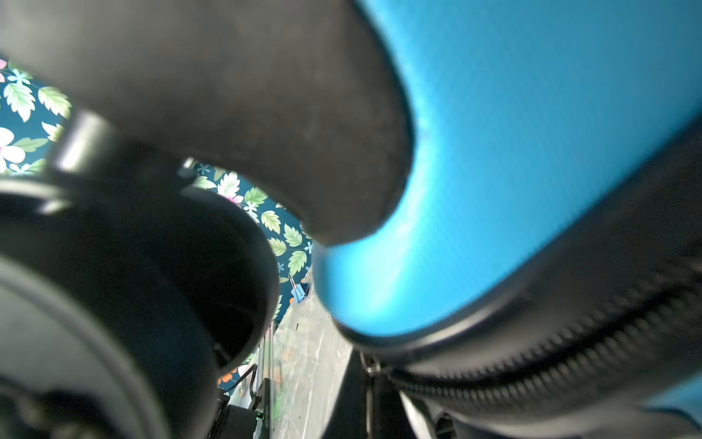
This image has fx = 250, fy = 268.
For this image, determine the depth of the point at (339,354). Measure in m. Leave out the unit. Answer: 0.343
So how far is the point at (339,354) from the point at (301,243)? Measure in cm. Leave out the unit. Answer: 45.2
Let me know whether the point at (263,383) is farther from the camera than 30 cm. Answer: yes
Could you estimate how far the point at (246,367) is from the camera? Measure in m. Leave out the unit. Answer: 0.704
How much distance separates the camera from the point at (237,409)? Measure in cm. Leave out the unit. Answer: 43.5
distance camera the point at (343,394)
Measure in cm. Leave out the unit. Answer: 6.8
